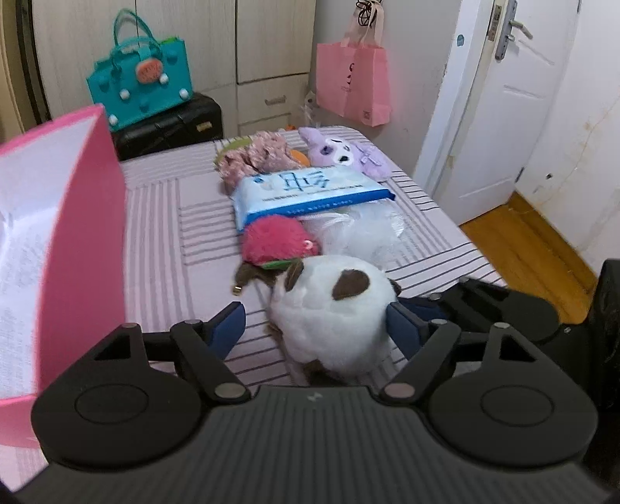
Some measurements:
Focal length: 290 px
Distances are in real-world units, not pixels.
Straight-line distance, the point at (425, 223) to the point at (421, 138): 24.0 inches.
The distance of the point at (102, 47) from the point at (293, 192) is about 35.5 inches.
From the look of it, the point at (425, 223) is 11.8 inches from the camera.
